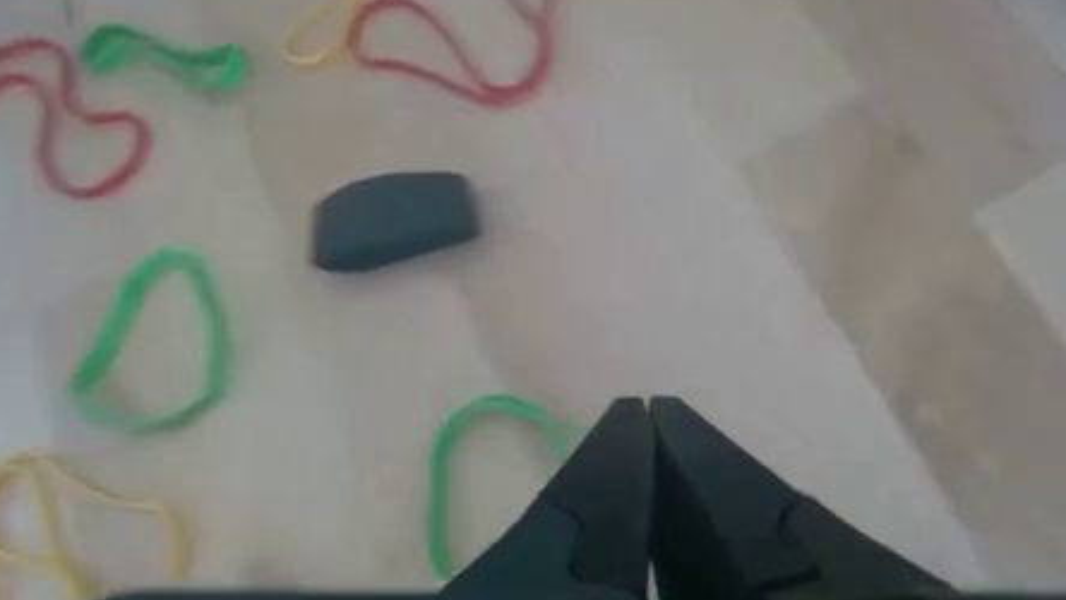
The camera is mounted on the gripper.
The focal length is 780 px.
Side to side, the width of the small black block seen at 399,214 is about 2.6 centimeters.
In this image, the depth of the red strip seen at 478,90 is roughly 26.4 centimeters.
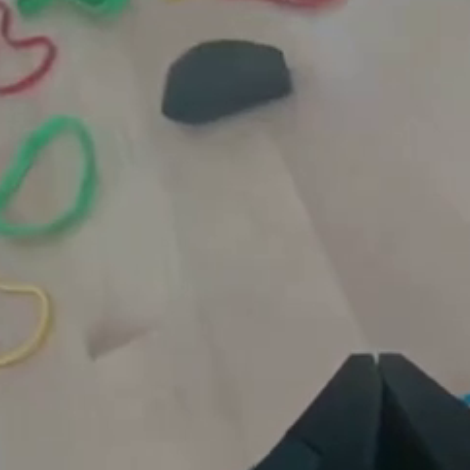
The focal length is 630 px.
In this image, the depth of the small black block seen at 228,76 is roughly 24.8 centimeters.
